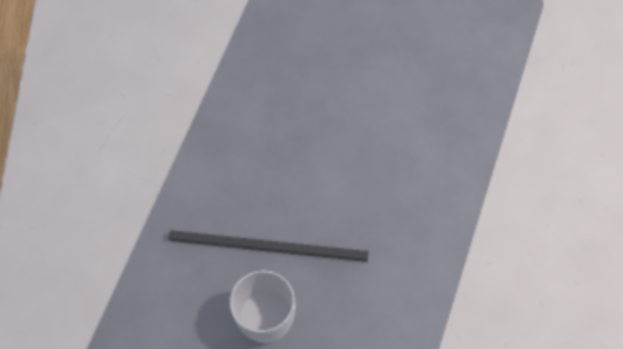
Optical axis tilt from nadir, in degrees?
27
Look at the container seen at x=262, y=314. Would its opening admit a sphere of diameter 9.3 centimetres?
No.
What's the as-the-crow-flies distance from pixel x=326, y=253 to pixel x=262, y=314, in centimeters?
8.3
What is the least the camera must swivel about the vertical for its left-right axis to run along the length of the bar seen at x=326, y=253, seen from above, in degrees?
7
